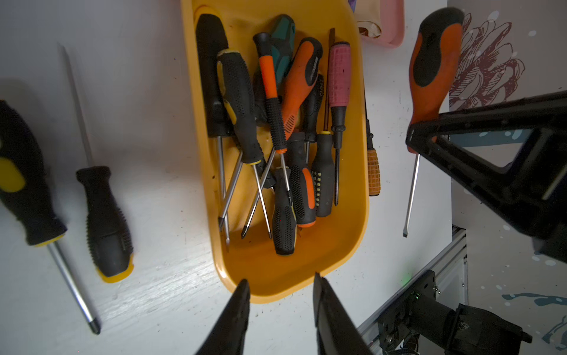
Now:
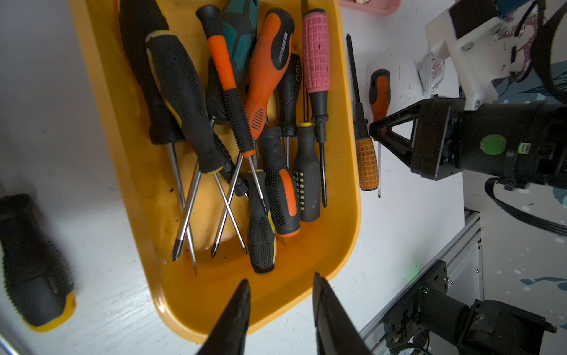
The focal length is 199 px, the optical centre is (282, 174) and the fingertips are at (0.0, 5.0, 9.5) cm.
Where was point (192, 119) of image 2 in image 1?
[244, 118]
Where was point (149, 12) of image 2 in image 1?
[216, 33]
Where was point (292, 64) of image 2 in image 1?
[318, 82]
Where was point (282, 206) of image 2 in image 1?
[303, 199]
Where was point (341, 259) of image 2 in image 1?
[348, 252]
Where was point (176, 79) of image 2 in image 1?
[239, 86]
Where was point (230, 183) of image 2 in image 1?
[261, 176]
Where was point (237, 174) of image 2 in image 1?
[268, 168]
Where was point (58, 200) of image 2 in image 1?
[126, 176]
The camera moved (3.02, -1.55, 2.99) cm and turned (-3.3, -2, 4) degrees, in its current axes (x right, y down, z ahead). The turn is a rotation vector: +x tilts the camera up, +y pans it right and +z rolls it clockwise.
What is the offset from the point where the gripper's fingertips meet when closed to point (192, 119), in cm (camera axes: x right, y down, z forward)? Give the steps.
Match in image 1: (244, 118)
Lens distortion: small
With the camera's turn undone = (244, 118) rotated by (3.3, 2, -4) degrees = (246, 108)
Parallax in x = 246 − 192 = 54 px
Pixels from centre = 246 − 282 = -36 px
Depth = (focal length × move right − pixels from centre × move ahead) ÷ parallax = (199 × 3.02 − (-36) × 2.99) ÷ 54 = (600.98 − (-107.64)) ÷ 54 = 708.62 ÷ 54 = 13.1 cm
Right of the camera ≈ -5.9 cm
Down from the camera ≈ -3.4 cm
From the fingertips = (right, down, depth) − fingertips = (-5.9, -3.4, 13.1) − (0.0, 5.0, 9.5) = (-5.9, -8.4, 3.6) cm
Between the fingers? no
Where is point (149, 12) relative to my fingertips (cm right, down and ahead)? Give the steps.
Match in image 1: (216, 33)
Lens distortion: small
With the camera's turn undone = (216, 33) rotated by (3.3, 2, -4) degrees = (211, 22)
Parallax in x = 211 − 149 = 62 px
Pixels from centre = 211 − 282 = -71 px
Depth = (focal length × move right − pixels from centre × move ahead) ÷ parallax = (199 × 3.02 − (-71) × 2.99) ÷ 62 = (600.98 − (-212.29)) ÷ 62 = 813.27 ÷ 62 = 13.1 cm
Right of the camera ≈ -8.8 cm
Down from the camera ≈ -10.0 cm
From the fingertips = (right, down, depth) − fingertips = (-8.8, -10.0, 13.1) − (0.0, 5.0, 9.5) = (-8.8, -15.0, 3.6) cm
Between the fingers? no
